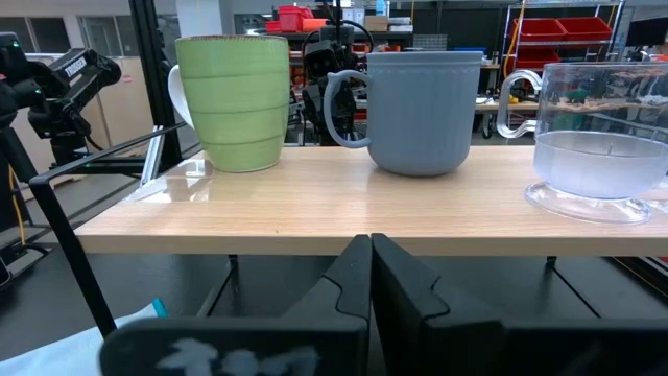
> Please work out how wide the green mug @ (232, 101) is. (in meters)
It measures about 0.081 m.
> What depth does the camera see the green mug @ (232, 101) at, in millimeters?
Around 259 mm.
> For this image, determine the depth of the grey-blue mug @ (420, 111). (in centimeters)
Around 24.0 cm.
